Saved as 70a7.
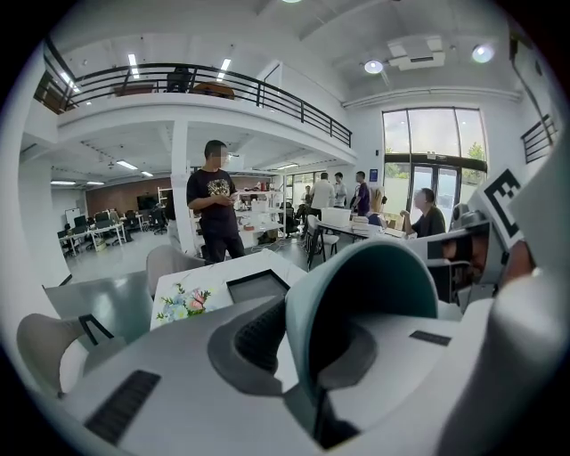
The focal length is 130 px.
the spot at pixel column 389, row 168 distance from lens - 3.78 m.
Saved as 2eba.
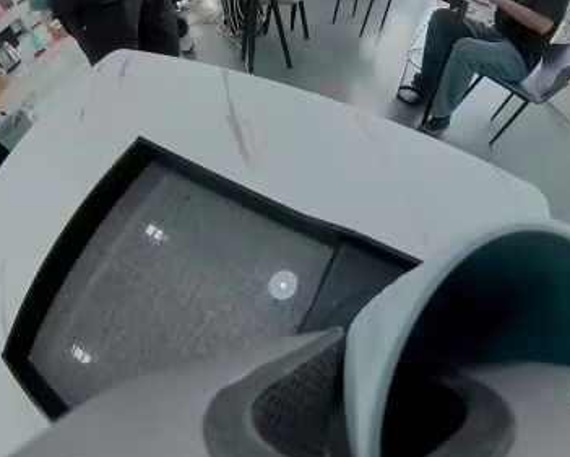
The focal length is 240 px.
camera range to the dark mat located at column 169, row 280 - 0.19 m.
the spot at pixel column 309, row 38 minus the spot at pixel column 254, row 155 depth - 1.39 m.
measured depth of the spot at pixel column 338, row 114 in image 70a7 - 3.86 m.
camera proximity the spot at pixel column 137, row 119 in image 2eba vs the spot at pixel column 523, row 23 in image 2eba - The spot at pixel column 137, row 119 in image 2eba.
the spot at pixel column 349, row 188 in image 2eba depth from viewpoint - 0.22 m.
